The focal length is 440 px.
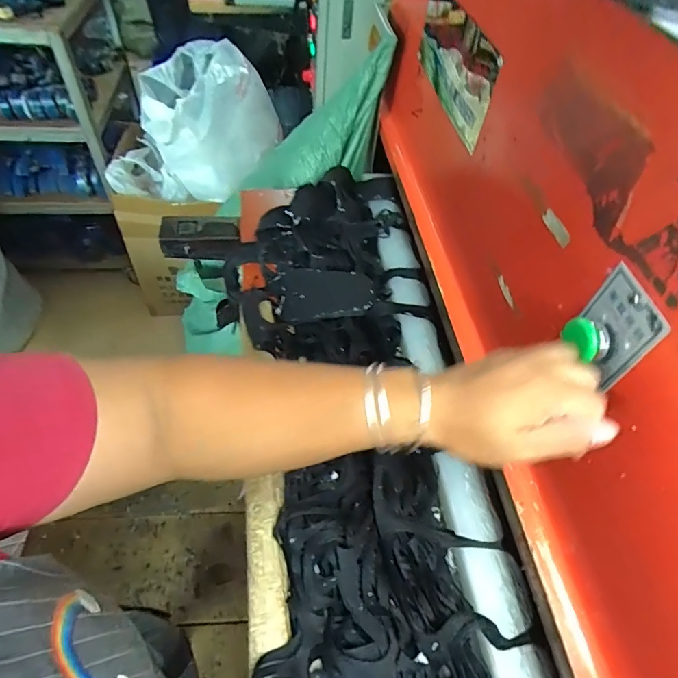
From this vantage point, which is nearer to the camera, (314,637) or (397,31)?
(314,637)

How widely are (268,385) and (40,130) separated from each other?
50.65 inches

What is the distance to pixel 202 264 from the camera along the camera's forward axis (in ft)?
3.43

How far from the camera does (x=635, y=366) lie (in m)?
0.30

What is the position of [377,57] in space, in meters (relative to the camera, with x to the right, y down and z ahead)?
(0.063, -0.461, 0.726)

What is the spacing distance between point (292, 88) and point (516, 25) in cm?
193.3

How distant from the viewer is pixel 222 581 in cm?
123.3

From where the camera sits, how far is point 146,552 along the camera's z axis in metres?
1.21

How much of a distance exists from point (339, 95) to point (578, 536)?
0.78 metres

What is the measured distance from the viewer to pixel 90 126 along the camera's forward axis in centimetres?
133.3

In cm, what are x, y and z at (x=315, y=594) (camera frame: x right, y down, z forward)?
(-2.2, 23.6, 40.9)

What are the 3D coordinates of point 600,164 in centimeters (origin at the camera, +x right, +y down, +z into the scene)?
(18.8, -12.6, 31.8)

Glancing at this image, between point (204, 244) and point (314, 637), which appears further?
point (204, 244)

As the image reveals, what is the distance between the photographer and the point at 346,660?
0.36 m

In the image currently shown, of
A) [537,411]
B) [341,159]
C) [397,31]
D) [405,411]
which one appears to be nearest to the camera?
[537,411]

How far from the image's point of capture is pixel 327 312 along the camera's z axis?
0.60m

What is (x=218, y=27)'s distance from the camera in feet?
4.45

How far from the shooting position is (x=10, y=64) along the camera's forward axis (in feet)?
3.79

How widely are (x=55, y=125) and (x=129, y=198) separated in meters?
0.25

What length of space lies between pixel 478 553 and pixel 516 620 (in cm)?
6.3

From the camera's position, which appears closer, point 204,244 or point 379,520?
point 379,520

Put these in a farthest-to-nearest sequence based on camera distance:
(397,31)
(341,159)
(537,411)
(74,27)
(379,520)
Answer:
(74,27) → (341,159) → (397,31) → (379,520) → (537,411)
